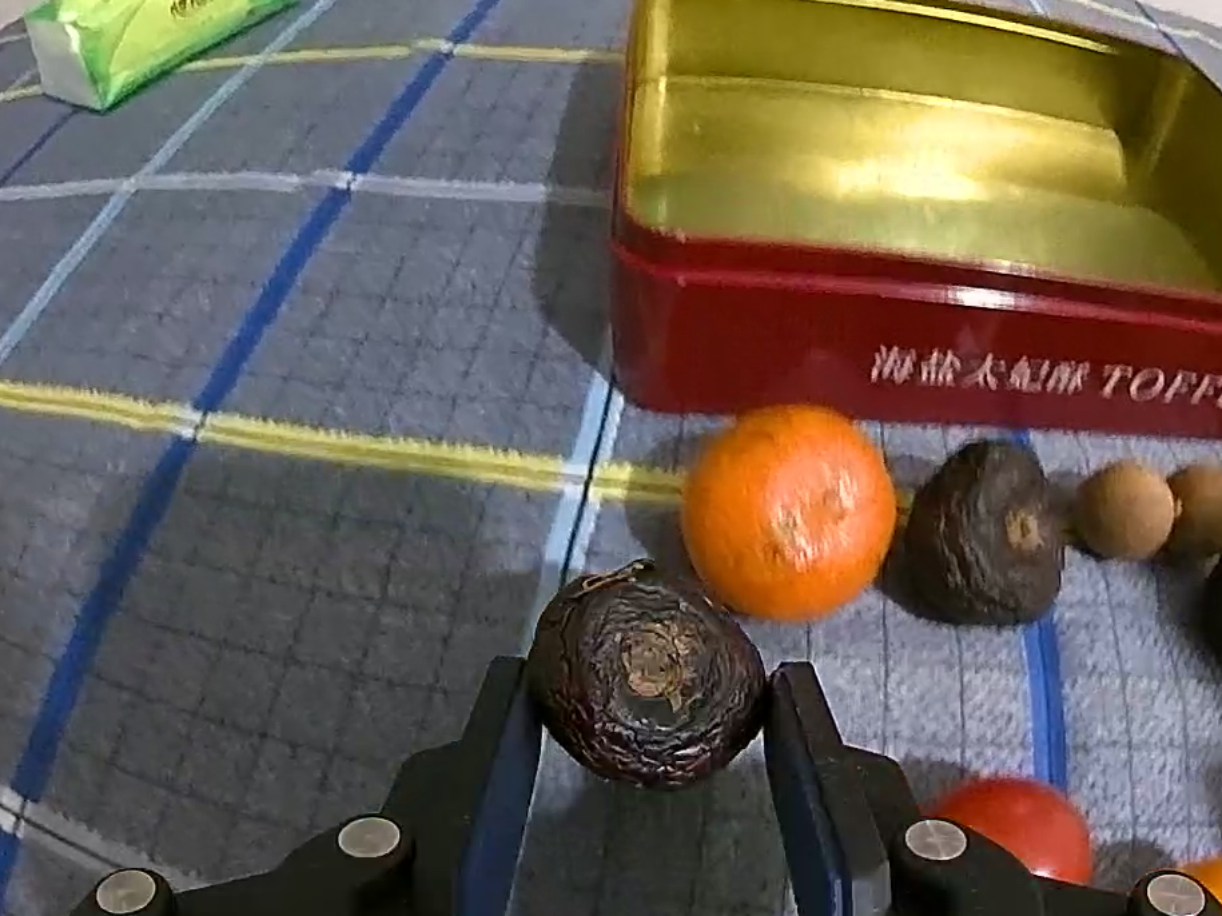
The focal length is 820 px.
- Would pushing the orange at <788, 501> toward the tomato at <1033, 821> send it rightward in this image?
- Yes.
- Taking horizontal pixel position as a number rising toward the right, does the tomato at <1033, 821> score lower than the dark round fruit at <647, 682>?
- No.
